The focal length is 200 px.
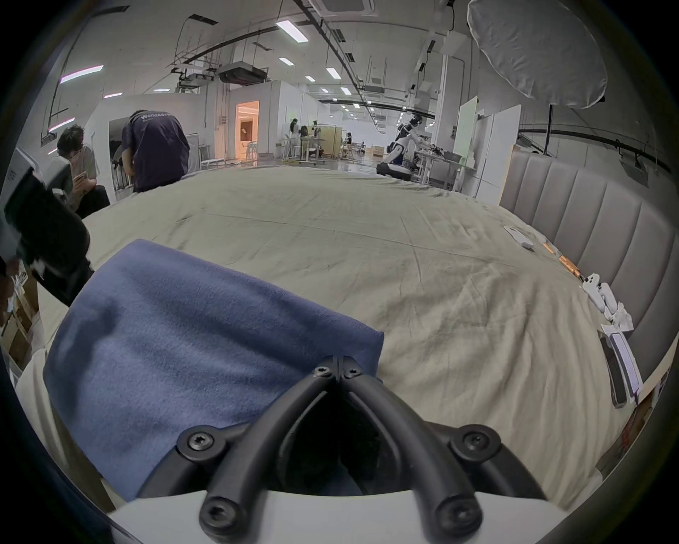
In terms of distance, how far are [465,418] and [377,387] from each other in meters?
0.094

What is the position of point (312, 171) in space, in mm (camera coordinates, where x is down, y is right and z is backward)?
(-436, -117, -801)

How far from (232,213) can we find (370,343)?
13.70 inches

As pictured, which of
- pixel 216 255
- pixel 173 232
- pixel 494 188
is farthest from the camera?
pixel 494 188

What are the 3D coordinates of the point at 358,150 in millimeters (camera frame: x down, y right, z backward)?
(-3866, 584, -5637)

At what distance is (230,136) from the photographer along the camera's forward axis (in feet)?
18.082

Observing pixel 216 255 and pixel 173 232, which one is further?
pixel 173 232

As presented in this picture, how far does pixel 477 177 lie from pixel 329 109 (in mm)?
5370

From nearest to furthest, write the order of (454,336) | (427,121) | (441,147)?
(454,336) → (441,147) → (427,121)

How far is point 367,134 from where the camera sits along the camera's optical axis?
17.809 feet

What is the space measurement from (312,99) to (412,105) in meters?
3.330

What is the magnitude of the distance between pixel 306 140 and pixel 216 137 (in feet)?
11.053

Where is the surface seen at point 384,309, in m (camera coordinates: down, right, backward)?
(0.035, 0.041, -0.182)

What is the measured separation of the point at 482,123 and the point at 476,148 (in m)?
0.544

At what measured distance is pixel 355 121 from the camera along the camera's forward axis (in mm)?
5348

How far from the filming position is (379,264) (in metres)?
0.243

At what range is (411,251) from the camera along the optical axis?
11.07 inches

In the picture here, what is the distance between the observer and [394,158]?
3.479m

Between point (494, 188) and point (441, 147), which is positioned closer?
point (494, 188)

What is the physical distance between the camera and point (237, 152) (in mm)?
5808

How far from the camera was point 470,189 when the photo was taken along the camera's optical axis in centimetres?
300.8

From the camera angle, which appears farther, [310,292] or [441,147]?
[441,147]

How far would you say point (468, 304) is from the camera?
0.197 metres
